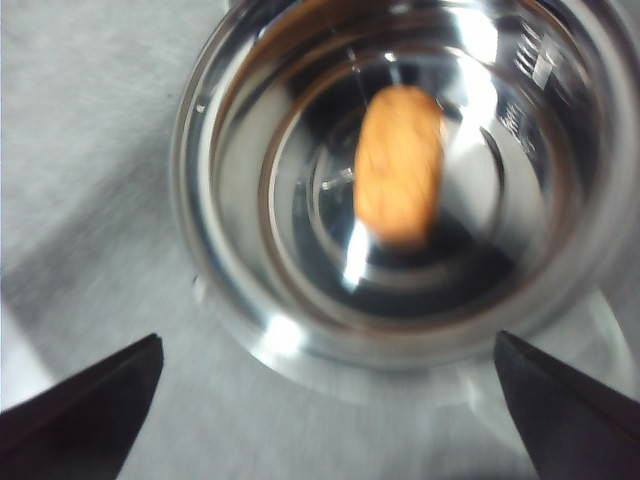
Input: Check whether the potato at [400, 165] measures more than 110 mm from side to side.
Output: nope
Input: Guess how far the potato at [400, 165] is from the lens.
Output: 25.5 cm
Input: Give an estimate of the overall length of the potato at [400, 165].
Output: 9.8 cm
